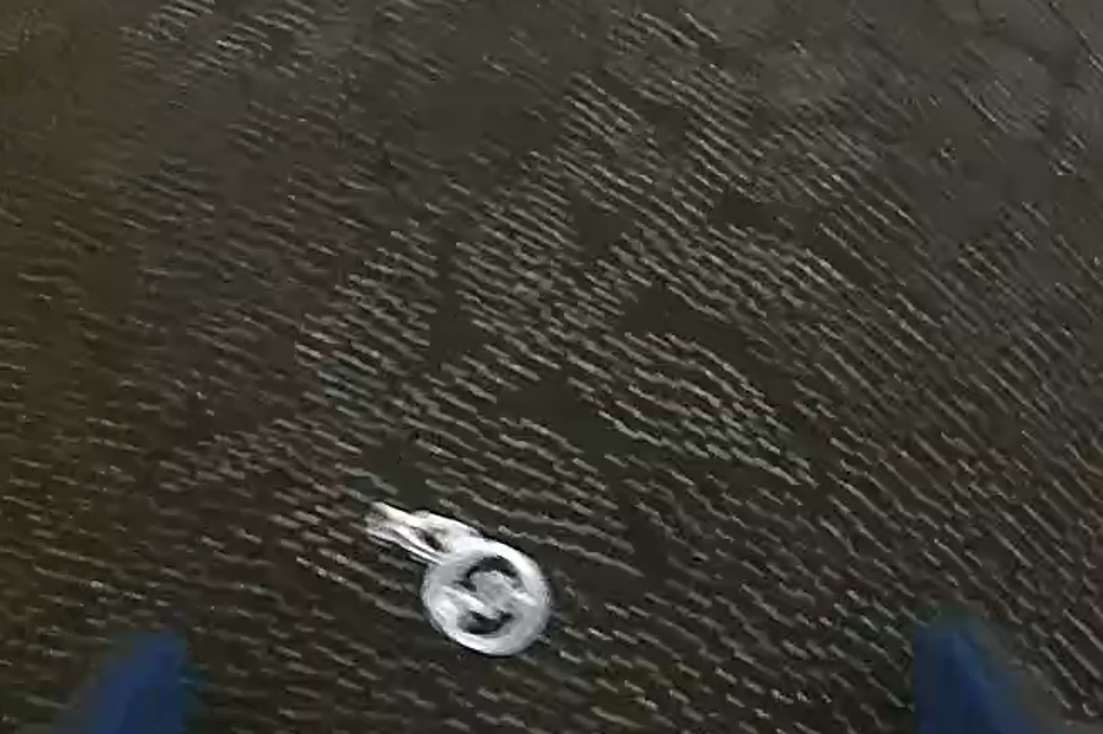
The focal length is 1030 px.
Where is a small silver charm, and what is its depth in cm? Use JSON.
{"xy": [485, 593], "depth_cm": 12.3}
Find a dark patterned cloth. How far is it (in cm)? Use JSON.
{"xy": [804, 182], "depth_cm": 16.1}
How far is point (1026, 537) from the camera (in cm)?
12.5
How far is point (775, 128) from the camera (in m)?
0.168
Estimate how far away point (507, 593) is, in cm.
12.3
